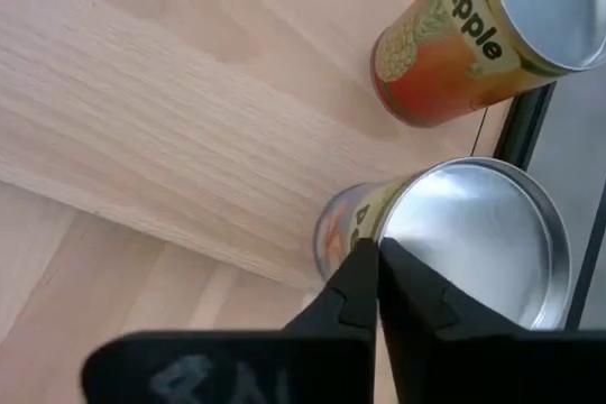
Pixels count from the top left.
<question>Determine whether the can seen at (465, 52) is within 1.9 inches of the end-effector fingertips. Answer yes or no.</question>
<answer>No</answer>
